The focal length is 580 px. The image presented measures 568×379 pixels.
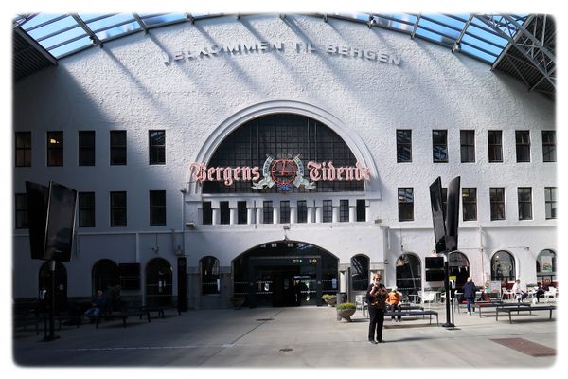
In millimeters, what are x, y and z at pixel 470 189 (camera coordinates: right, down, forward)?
(10379, -26, 32594)

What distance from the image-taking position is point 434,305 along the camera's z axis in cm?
2962

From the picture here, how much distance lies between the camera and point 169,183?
31.9 m

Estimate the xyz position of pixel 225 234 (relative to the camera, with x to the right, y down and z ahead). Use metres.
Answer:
(-3.15, 2.44, 31.66)

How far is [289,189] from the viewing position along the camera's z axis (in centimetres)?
3191

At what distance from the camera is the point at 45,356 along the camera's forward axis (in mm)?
15352

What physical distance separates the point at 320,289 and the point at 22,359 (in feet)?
63.3

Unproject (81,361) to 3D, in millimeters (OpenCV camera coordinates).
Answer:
(-4879, 4148, 14102)

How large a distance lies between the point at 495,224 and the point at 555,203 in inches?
149

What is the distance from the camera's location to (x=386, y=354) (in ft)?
45.0

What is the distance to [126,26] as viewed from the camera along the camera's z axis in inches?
1262

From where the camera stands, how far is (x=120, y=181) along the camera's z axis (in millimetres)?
31938

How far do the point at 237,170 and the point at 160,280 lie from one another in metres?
7.34

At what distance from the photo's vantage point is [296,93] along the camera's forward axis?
3231 cm

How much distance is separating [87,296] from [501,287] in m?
21.9

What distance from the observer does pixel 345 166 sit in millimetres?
32219

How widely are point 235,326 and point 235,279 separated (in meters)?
10.4

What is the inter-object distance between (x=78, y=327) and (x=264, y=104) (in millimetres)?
15100
